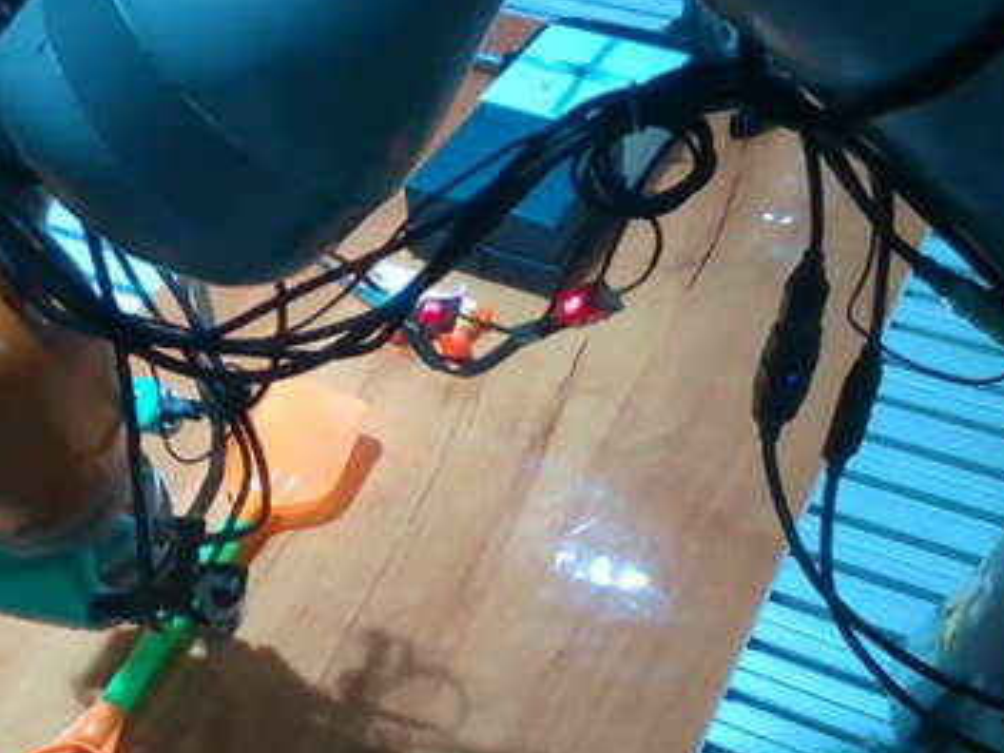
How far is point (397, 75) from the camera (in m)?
0.428
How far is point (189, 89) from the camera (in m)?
0.413
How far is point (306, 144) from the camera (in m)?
0.426
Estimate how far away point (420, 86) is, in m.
0.439
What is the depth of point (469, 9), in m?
0.445
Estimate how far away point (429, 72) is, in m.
0.439
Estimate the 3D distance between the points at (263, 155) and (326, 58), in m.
0.038
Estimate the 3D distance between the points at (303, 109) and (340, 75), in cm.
1.6
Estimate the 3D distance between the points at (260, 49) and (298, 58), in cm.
1.1
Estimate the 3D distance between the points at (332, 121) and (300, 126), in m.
0.010
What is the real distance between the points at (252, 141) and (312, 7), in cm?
4.6
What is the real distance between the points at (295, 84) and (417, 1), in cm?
5.1
